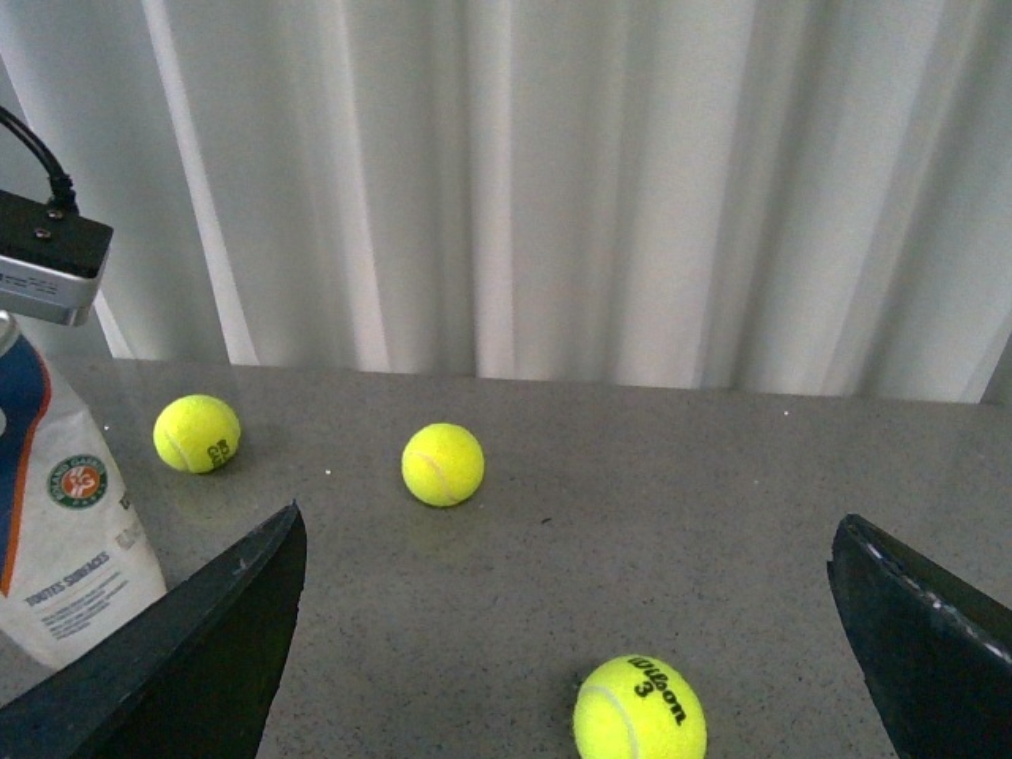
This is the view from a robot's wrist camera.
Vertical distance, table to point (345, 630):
0 cm
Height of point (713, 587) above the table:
0 cm
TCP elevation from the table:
28 cm
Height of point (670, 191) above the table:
22 cm
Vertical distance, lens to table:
35 cm
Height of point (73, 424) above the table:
18 cm
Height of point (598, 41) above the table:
35 cm
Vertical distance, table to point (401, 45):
34 cm
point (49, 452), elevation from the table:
18 cm
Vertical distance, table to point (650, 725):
6 cm
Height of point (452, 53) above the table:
34 cm
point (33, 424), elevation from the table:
19 cm
